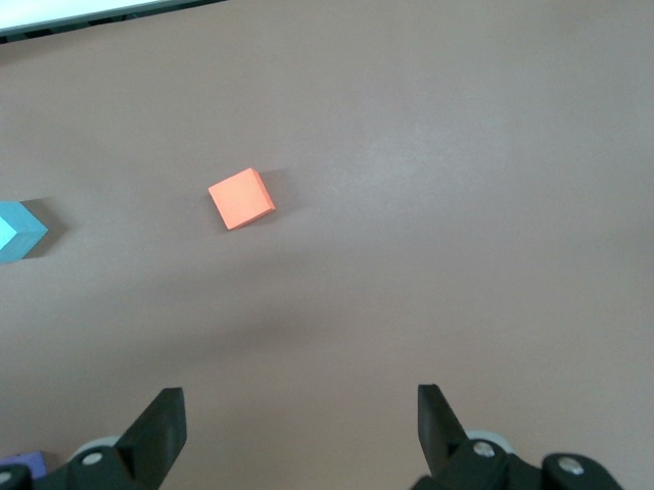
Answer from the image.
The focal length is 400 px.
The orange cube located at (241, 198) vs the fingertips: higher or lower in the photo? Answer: Higher.
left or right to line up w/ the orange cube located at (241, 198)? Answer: Left.
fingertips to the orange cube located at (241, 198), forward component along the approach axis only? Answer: 36 cm.
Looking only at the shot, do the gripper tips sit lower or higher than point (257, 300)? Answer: Lower.
